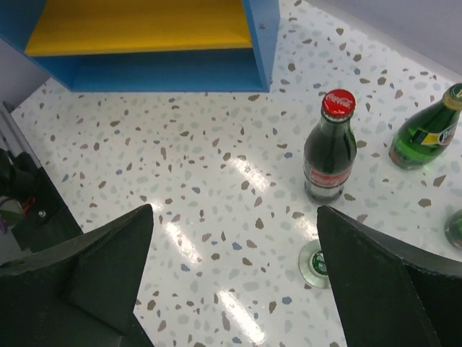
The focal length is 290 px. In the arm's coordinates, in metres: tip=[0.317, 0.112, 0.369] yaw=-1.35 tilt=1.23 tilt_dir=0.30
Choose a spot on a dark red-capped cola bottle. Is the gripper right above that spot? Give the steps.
Dark red-capped cola bottle: pixel (330, 142)
Spot straight below the gripper: (283, 258)
Gap right in the picture ≈ 0.069 m
Gap up in the picture ≈ 0.098 m
Picture right, in the arm's axes = (cos(yaw), sin(yaw)) = (cos(-1.35), sin(-1.35)) = (0.219, -0.976)
Picture up, in the arm's axes = (-sin(yaw), cos(yaw)) = (0.976, 0.219)
Move = gap right × picture right + gap up × picture up = 0.069 × (0.219, -0.976) + 0.098 × (0.976, 0.219) = (0.111, -0.046) m
Goal = tip + move = (0.317, 0.112) + (0.111, -0.046) = (0.428, 0.066) m
Length of the move = √(0.111² + (-0.046)²) = 0.120 m
Lined up (within 0.02 m)? 0.120 ≥ 0.02, so no
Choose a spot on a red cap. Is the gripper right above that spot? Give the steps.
Red cap: pixel (339, 103)
Spot straight below the gripper: (283, 258)
Gap right in the picture ≈ 0.073 m
Gap up in the picture ≈ 0.107 m
Picture right, in the arm's axes = (cos(yaw), sin(yaw)) = (cos(-1.35), sin(-1.35)) = (0.219, -0.976)
Picture up, in the arm's axes = (-sin(yaw), cos(yaw)) = (0.976, 0.219)
Move = gap right × picture right + gap up × picture up = 0.073 × (0.219, -0.976) + 0.107 × (0.976, 0.219) = (0.120, -0.048) m
Goal = tip + move = (0.317, 0.112) + (0.120, -0.048) = (0.437, 0.064) m
Length of the move = √(0.120² + (-0.048)²) = 0.129 m
Lined up (within 0.02 m)? 0.129 ≥ 0.02, so no
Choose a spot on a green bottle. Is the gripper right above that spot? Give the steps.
Green bottle: pixel (427, 133)
Spot straight below the gripper: (283, 258)
Gap right in the picture ≈ 0.207 m
Gap up in the picture ≈ 0.148 m
Picture right, in the arm's axes = (cos(yaw), sin(yaw)) = (cos(-1.35), sin(-1.35)) = (0.219, -0.976)
Picture up, in the arm's axes = (-sin(yaw), cos(yaw)) = (0.976, 0.219)
Move = gap right × picture right + gap up × picture up = 0.207 × (0.219, -0.976) + 0.148 × (0.976, 0.219) = (0.190, -0.170) m
Goal = tip + move = (0.317, 0.112) + (0.190, -0.170) = (0.507, -0.058) m
Length of the move = √(0.190² + (-0.170)²) = 0.255 m
Lined up (within 0.02 m)? 0.255 ≥ 0.02, so no
